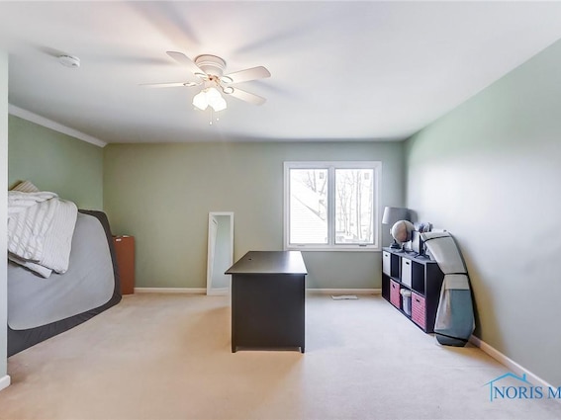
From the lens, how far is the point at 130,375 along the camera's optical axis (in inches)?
87.4

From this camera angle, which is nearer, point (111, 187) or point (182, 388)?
point (182, 388)

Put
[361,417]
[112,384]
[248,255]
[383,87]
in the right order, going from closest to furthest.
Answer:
[361,417] < [112,384] < [383,87] < [248,255]

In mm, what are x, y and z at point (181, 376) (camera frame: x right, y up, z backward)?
(-777, -1306, -2212)

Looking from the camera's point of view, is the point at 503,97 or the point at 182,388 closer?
the point at 182,388

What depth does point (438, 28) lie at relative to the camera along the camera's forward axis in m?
1.76

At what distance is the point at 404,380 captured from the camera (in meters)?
2.17

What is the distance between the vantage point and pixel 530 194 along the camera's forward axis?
2.13m

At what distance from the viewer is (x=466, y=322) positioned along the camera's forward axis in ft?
8.91

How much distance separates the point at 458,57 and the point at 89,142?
489 centimetres

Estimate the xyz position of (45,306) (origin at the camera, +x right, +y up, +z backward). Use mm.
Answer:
(-2465, -1015, -2935)

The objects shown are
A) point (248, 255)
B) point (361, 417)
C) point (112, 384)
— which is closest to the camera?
point (361, 417)

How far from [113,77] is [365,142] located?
11.8 feet

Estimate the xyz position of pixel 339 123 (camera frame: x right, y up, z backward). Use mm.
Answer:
(766, 1124, -3656)

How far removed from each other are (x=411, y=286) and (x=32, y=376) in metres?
3.75

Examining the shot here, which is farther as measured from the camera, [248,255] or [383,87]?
[248,255]

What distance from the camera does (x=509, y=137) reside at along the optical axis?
92.7 inches

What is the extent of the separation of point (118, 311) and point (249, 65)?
11.3 feet

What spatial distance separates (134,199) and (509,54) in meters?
4.96

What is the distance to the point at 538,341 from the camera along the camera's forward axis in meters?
2.07

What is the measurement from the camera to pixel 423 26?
1.74 metres

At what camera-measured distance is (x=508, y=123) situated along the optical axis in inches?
93.4

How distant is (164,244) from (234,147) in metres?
1.99
